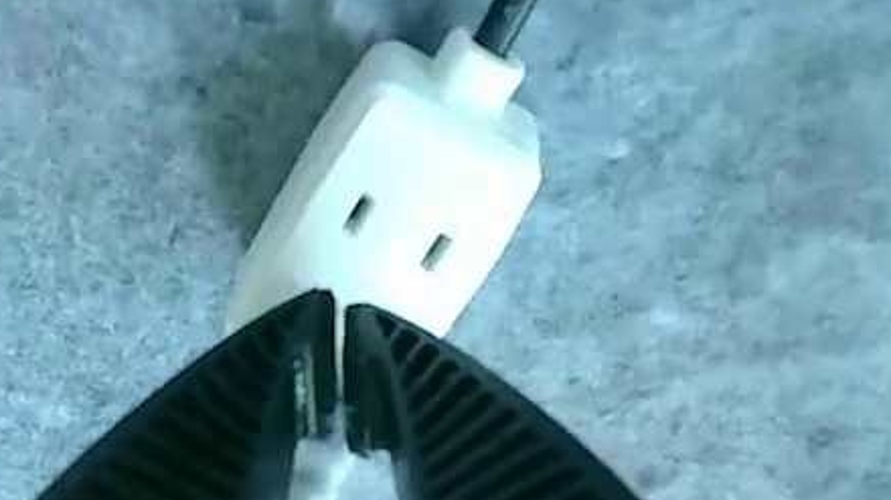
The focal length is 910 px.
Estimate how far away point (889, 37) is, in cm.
13.3
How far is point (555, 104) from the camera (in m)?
0.14
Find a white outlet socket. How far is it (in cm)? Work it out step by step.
Pixel: (391, 187)
Edge pixels: (300, 153), (493, 264)
Apparent size = √((493 − 300)² + (264 − 153)²) = 223 px
True size ≈ 3.2 cm
Depth = focal length × true size / apparent size = 910 × 3.2 / 223 = 13.1 cm
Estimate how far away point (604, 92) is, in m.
0.14
